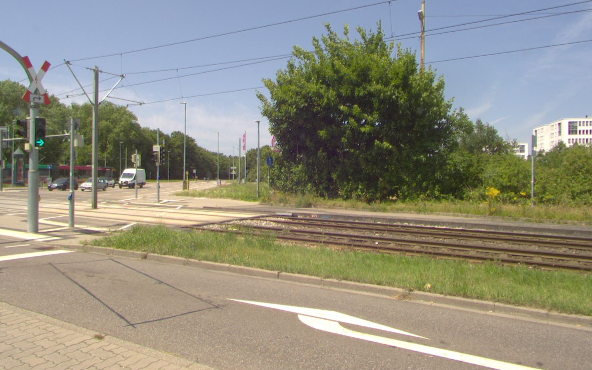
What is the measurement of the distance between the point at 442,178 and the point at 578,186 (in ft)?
18.9

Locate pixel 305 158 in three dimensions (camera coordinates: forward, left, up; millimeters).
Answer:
(26287, -557, 1652)

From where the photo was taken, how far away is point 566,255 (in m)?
9.59

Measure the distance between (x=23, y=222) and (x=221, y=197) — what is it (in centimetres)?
1712

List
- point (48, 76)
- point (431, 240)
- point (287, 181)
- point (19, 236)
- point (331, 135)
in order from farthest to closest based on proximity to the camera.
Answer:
point (287, 181)
point (331, 135)
point (48, 76)
point (431, 240)
point (19, 236)

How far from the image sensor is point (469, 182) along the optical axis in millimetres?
22245

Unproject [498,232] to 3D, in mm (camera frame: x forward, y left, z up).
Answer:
(13435, -6453, -1443)

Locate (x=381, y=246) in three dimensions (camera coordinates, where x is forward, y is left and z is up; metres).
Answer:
(10.14, -2.09, -1.46)

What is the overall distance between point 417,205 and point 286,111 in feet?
29.8

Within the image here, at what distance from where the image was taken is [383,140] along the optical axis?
2340 centimetres

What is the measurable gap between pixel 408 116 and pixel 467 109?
3903 mm

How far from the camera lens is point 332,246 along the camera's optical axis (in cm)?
1081

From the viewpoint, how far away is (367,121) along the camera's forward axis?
22540mm

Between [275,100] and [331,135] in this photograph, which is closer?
[331,135]

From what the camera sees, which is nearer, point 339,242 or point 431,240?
point 339,242

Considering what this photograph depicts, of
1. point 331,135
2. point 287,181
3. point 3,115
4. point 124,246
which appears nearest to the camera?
point 124,246

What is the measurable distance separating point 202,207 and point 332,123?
386 inches

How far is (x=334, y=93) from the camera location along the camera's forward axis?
22.4 metres

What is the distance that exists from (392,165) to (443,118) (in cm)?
379

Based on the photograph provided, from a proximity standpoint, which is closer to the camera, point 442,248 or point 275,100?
point 442,248

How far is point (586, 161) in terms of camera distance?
766 inches

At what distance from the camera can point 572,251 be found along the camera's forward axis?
435 inches

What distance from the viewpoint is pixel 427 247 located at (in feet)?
36.1
